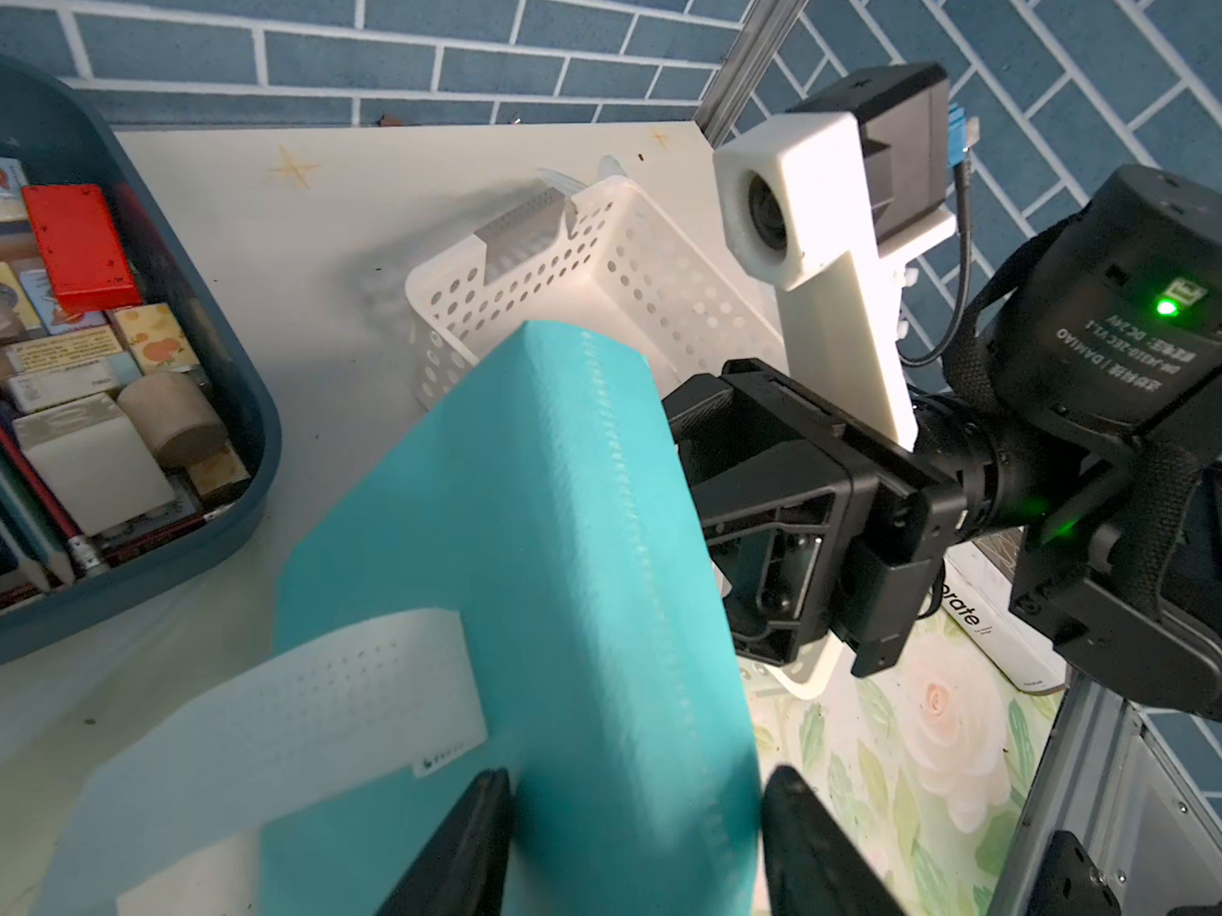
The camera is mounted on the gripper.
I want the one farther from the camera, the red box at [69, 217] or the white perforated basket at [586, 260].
The white perforated basket
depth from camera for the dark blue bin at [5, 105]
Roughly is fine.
10 inches
